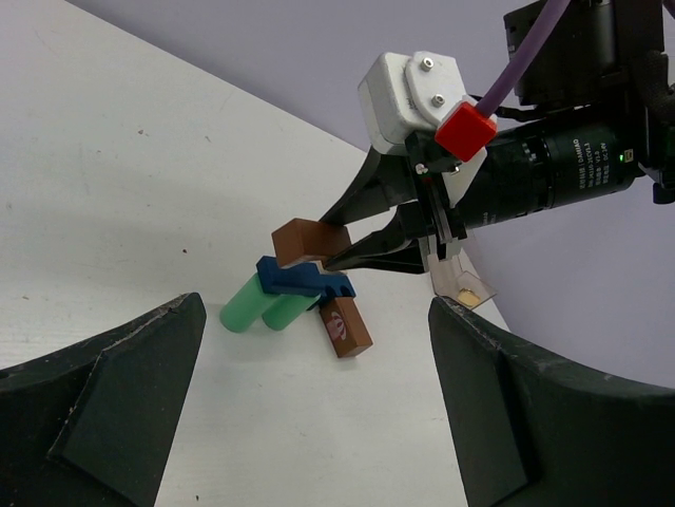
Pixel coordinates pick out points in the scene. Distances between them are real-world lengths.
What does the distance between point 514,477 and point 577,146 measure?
214mm

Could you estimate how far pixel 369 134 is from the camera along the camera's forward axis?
19.8 centimetres

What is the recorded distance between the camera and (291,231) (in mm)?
306

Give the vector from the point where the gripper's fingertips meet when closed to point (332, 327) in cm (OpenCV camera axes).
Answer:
(0.9, 6.0, 30.4)

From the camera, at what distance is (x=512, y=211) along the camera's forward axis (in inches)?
10.09

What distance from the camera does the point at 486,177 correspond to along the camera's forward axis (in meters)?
0.244

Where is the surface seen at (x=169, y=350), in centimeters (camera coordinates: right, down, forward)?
(-4.6, 2.7, 12.0)

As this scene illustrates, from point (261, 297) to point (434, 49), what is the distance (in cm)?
59.1

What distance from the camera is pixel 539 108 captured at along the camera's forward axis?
246 millimetres

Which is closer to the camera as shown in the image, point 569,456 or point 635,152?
point 569,456

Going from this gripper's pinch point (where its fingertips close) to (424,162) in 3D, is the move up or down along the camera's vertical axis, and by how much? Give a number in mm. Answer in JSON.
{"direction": "up", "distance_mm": 59}

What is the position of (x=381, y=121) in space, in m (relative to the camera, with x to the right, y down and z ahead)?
(0.024, -0.062, 0.189)

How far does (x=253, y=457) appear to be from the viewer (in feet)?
1.047

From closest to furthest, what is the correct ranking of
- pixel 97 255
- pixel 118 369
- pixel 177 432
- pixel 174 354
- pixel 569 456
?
pixel 569 456 → pixel 118 369 → pixel 174 354 → pixel 177 432 → pixel 97 255

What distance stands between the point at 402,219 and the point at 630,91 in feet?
0.469

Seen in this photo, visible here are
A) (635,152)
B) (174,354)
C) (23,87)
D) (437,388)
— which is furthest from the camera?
(437,388)

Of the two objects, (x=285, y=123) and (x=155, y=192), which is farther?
(x=285, y=123)

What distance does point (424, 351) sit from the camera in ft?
1.832

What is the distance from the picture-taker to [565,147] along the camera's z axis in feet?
0.772

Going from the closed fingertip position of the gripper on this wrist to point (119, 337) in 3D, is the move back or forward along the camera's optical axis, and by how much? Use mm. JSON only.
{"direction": "back", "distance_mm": 49}

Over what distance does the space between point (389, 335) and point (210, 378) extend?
26.0 centimetres

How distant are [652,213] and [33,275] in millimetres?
891

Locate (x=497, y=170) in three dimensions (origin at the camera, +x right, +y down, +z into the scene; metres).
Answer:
(0.099, -0.051, 0.243)

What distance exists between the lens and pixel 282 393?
37.2cm

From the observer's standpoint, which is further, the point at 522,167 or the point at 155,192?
the point at 155,192

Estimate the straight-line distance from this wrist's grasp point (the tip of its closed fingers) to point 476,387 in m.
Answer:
0.065

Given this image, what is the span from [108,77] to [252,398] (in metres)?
0.400
